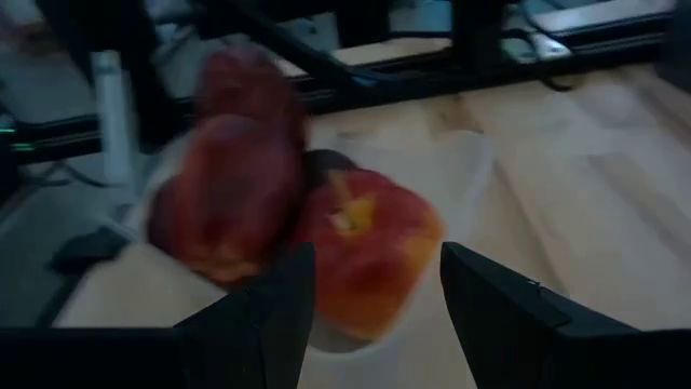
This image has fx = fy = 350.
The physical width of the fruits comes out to 6 centimeters.
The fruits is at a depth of 14 centimeters.
